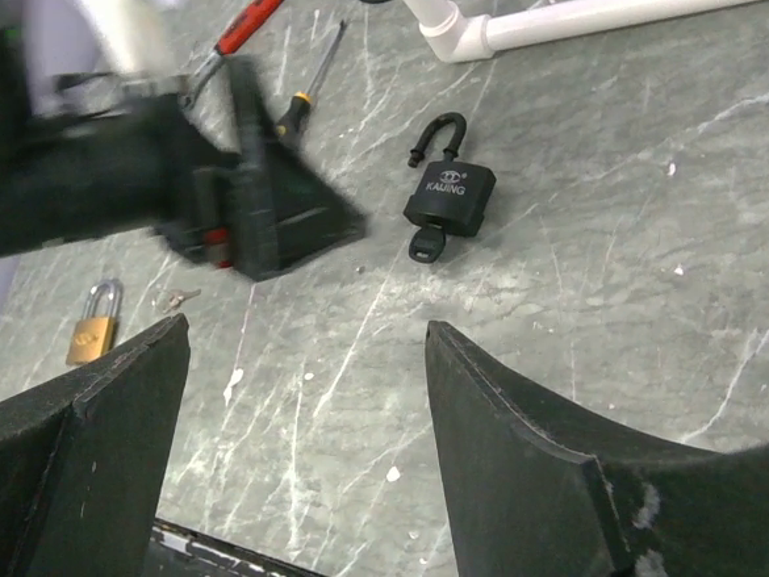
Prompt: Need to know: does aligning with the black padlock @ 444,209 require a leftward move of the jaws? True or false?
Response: False.

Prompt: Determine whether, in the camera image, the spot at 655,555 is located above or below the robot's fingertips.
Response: Below.

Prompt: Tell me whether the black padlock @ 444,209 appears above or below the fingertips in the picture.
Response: Above.

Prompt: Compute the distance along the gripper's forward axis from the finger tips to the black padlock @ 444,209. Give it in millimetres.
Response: ~205 millimetres.

